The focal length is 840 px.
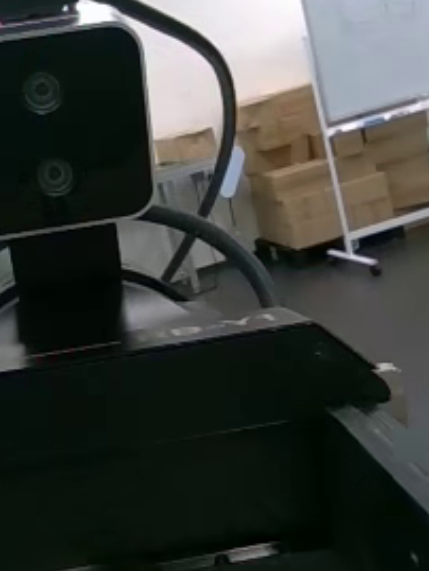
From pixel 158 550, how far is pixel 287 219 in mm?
4826

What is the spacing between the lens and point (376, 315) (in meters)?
3.87

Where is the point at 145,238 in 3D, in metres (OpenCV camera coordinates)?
(-0.429, -0.286, 5.114)

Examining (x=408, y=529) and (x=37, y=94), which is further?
(x=37, y=94)

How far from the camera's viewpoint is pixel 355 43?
4357mm

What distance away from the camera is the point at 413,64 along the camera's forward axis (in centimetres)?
445.2

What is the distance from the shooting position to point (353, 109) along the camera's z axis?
14.456ft

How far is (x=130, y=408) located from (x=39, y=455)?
0.02 meters

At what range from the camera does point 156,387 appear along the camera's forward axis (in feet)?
0.53

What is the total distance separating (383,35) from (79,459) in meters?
4.51

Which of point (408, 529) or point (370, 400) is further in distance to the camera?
point (370, 400)

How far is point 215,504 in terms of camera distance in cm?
16.8

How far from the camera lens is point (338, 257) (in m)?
4.94

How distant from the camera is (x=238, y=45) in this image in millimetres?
4983

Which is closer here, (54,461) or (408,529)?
(408,529)

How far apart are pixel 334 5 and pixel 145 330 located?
14.444ft

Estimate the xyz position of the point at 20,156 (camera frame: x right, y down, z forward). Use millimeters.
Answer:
(-40, -27, 168)

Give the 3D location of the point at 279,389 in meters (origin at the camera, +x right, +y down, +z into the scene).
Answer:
(0.012, 0.021, 0.167)

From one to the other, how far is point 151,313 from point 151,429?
1.38 inches

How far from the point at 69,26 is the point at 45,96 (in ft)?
0.05

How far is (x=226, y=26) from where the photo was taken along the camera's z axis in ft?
16.22
